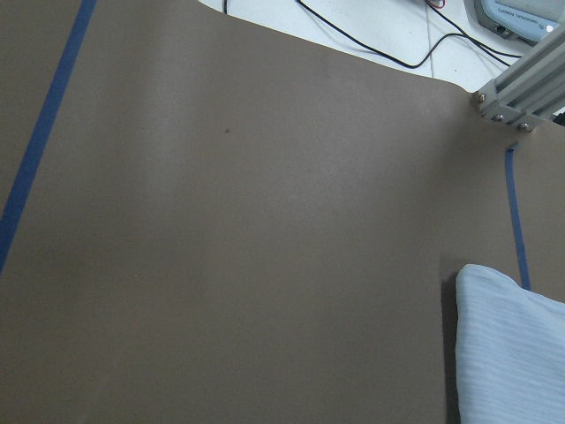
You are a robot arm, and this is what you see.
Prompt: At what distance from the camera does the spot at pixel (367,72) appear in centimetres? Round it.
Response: 39 cm

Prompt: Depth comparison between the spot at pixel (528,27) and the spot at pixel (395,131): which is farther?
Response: The spot at pixel (528,27)

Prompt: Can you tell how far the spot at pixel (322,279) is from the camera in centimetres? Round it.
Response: 30 cm

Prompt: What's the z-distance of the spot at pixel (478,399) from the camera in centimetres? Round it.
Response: 29 cm

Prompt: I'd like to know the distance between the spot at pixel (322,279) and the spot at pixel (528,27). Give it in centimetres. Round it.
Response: 62 cm

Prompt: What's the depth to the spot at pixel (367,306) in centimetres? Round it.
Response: 30 cm

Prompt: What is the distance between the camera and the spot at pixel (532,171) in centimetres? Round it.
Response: 41 cm

